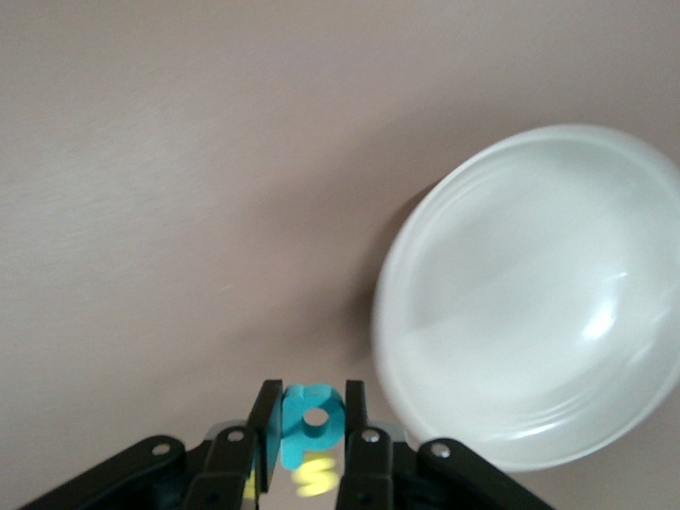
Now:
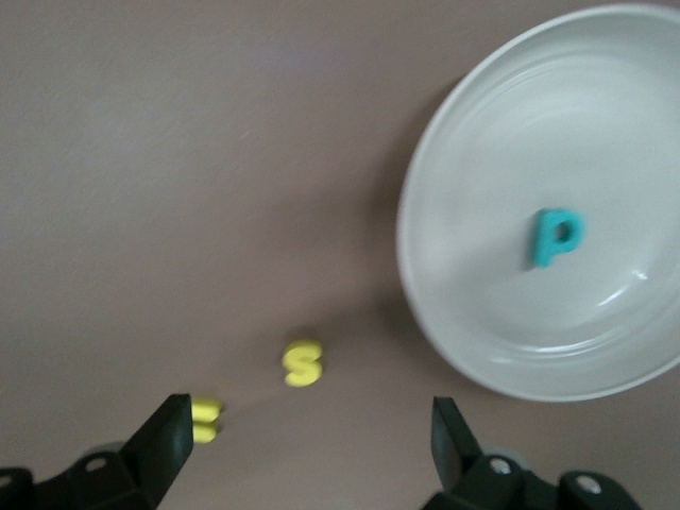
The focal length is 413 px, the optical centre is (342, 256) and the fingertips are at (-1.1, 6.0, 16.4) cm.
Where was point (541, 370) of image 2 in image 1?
[530, 438]
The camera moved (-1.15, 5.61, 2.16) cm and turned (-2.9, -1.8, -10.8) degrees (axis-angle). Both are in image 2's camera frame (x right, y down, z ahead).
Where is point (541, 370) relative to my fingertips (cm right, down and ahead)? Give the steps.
Match in image 1: (530, 438)
Lens distortion: small
With the camera's turn undone = (530, 438) rotated by (2.9, 1.8, 10.8) degrees = (506, 448)
Disparity in y = 448 - 370 = 78 px
Pixels from centre = 448 - 256 = 192 px
Depth = (focal length × move down - pixels from centre × move ahead) / disparity = (413 × 5.61 - 192 × 2.16) / 78 = (2316.93 - 414.72) / 78 = 1902.21 / 78 = 24.4 cm
Right of the camera ≈ 11.9 cm
Down from the camera ≈ 6.8 cm
Offset = (right, down, depth) - fingertips = (11.9, 6.8, 24.4) - (-1.1, 6.0, 16.4) = (13.0, 0.8, 8.0) cm
If I closed now, would that point be between the fingertips? no
